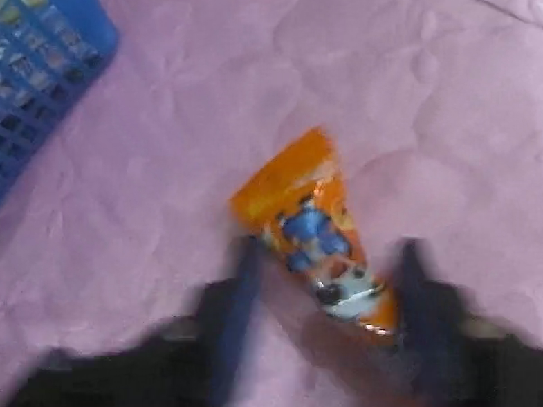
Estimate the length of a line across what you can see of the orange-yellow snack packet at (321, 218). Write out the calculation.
Real span ≈ 5.1 cm
Endpoints: (269, 162), (395, 298)
Span in the image = √((395 - 269)² + (298 - 162)²) = 185 px
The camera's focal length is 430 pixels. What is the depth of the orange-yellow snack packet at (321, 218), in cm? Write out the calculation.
Distance from the camera = focal length · real span / span in the image = 430 · 5.1 / 185 = 11.9 cm
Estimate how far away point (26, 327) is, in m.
0.132
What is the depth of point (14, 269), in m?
0.143
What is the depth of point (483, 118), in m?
0.140
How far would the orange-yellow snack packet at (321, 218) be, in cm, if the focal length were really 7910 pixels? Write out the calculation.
Distance from the camera = focal length · real span / span in the image = 7910 · 5.1 / 185 = 218.1 cm
